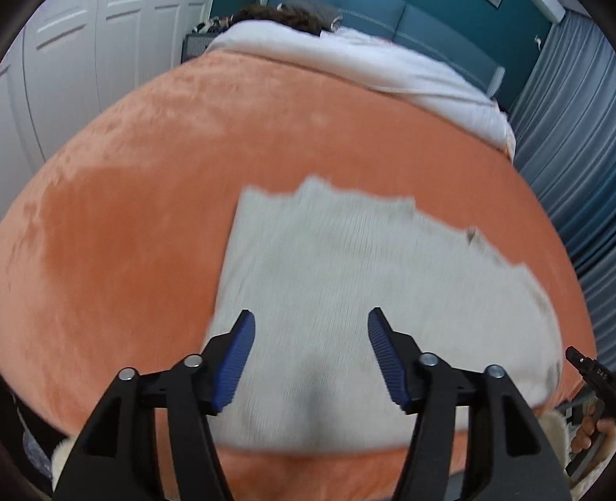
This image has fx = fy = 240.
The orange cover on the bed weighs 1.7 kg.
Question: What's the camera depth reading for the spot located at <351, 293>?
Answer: Its depth is about 23.0 cm.

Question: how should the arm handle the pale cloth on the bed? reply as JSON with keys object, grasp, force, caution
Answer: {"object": "pale cloth", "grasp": "pinch an edge or corner", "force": "light", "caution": "avoid pinching the orange cover underneath"}

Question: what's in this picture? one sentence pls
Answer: A wide-angle view of a bedroom where a gripper faces a bed with an orange cover and a pale cloth laid on top, with white bedding and a headboard at the far end.

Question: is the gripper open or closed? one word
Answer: Open

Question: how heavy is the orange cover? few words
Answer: It weighs 1.7 kg

